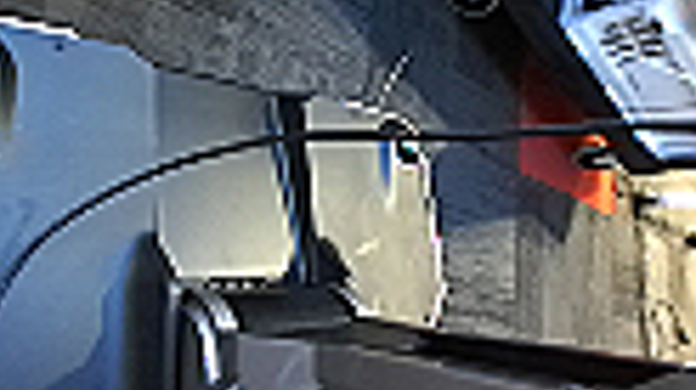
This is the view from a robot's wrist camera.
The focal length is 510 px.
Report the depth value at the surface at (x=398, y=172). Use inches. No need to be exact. 29 inches
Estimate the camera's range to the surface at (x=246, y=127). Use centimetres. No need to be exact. 63 centimetres
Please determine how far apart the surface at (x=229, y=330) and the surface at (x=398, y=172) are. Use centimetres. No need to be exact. 41 centimetres
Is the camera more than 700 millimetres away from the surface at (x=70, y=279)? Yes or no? no
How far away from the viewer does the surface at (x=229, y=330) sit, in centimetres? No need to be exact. 41 centimetres
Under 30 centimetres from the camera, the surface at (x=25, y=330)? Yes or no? no
